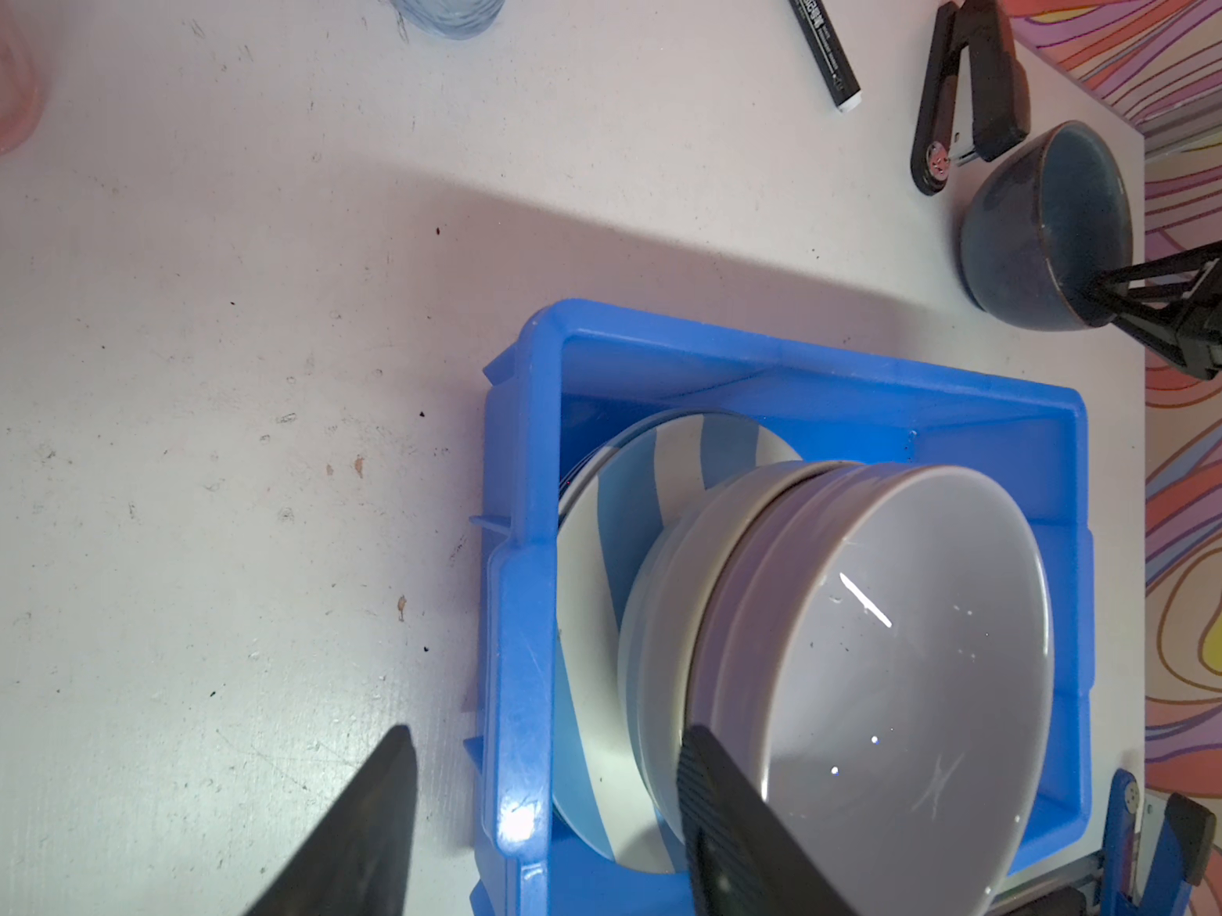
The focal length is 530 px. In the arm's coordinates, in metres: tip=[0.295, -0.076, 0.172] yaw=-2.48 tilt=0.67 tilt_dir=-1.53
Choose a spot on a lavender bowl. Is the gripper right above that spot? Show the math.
Lavender bowl: at (891, 650)
Going straight down, the gripper lands at: (396, 600)
Gap right in the image: about 0.189 m
Gap up in the image: about -0.016 m
Image right, in the arm's axes = (cos(yaw), sin(yaw)) = (cos(-2.48), sin(-2.48)) = (-0.789, -0.614)
Image up, in the arm's axes = (-sin(yaw), cos(yaw)) = (0.614, -0.789)
Move = gap right * image right + gap up * image up = 0.189 * (-0.789, -0.614) + (-0.016) * (0.614, -0.789) = (-0.159, -0.103) m
Goal = tip + move = (0.295, -0.076) + (-0.159, -0.103) = (0.136, -0.179) m
Length of the move = sqrt((-0.159)^2 + (-0.103)^2) = 0.189 m
Lined up (within 0.02 m)? 0.189 >= 0.02, so no
